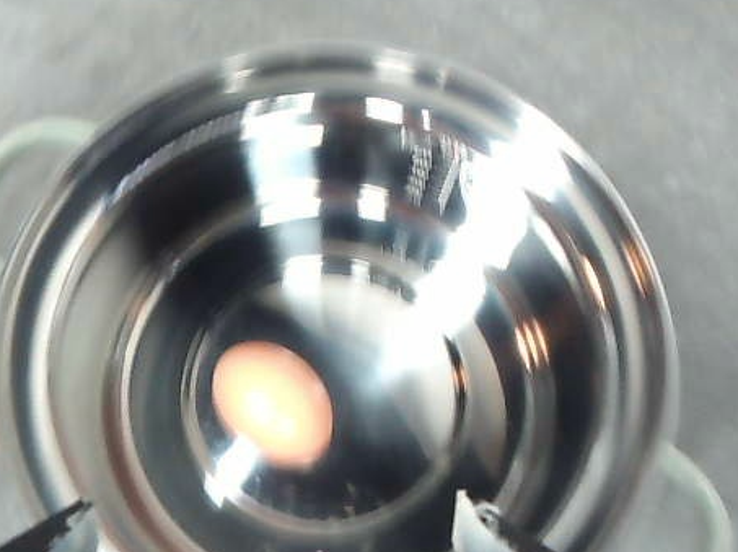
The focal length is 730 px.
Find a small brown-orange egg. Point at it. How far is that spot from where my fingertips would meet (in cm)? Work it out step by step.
Where the fingertips would meet: at (289, 518), depth ≈ 13.4 cm
Small brown-orange egg: at (271, 399), depth ≈ 34.6 cm
Ahead = object depth - fingertip depth = 34.6 - 13.4 = 21.2 cm
Right of the fingertips ≈ -0.9 cm
Down from the fingertips ≈ -1.5 cm
Total distance = √(ahead² + right² + down²) = √(21.2² + (-0.9)² + (-1.5)²) = 21.3 cm
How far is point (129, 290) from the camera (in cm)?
29.5
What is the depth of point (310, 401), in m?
0.346
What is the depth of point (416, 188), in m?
0.293
